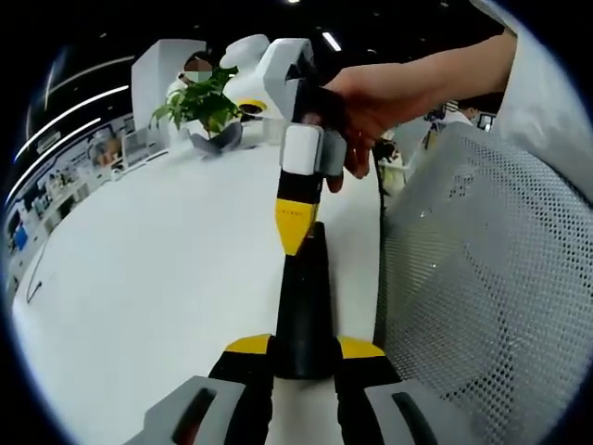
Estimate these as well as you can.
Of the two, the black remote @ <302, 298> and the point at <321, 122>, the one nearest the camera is the point at <321, 122>.
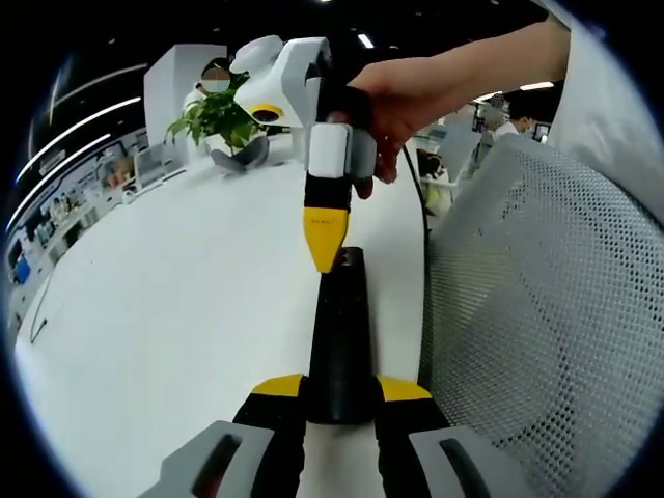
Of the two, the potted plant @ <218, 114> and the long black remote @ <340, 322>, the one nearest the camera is the long black remote.
